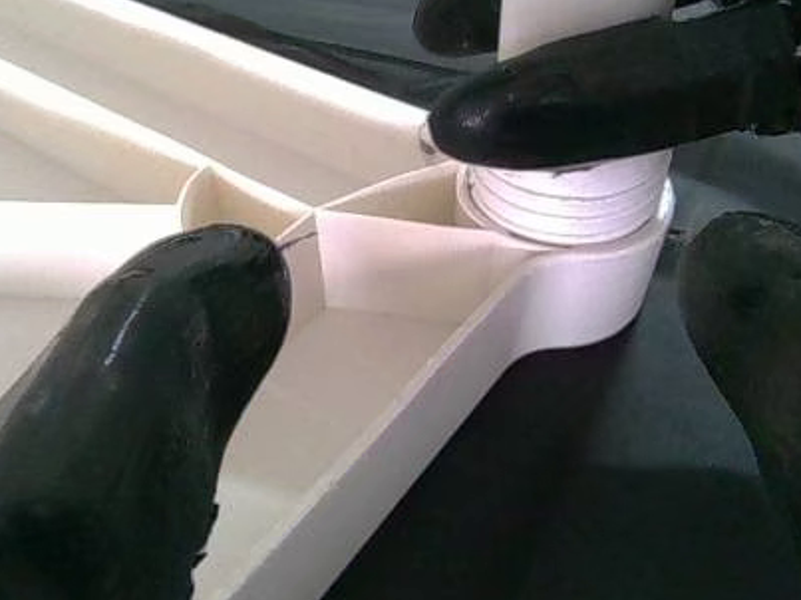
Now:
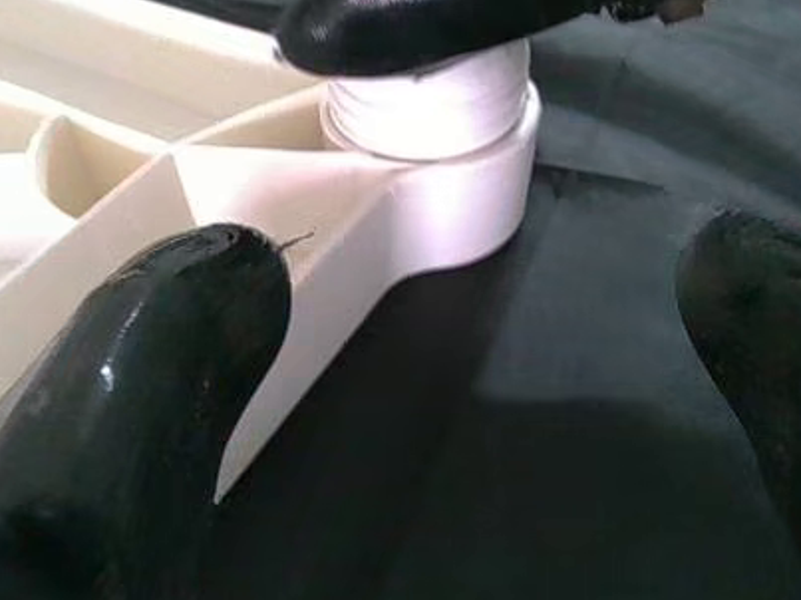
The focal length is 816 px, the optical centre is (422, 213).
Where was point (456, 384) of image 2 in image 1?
[575, 451]
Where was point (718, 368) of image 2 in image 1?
on the gripper
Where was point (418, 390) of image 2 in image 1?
[541, 454]
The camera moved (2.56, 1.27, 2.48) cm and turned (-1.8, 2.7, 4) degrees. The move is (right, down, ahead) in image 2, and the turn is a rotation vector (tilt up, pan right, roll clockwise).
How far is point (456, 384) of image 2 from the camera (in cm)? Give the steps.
Match in image 1: (575, 451)
Lens distortion: small
Corrected for the turn = (575, 451) rotated by (1.8, -2.7, -4) degrees = (549, 412)
Disparity in x = 549 - 456 = 93 px
Pixels from centre = 549 - 422 = 127 px
Depth = (focal length * move right - pixels from centre * move ahead) / disparity = (816 * 2.56 - 127 * 2.48) / 93 = (2088.96 - 314.96) / 93 = 1774 / 93 = 19.1 cm
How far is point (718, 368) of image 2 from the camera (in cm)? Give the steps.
Match in image 1: it moves with the camera, so can't triangulate
Depth: about 9.2 cm
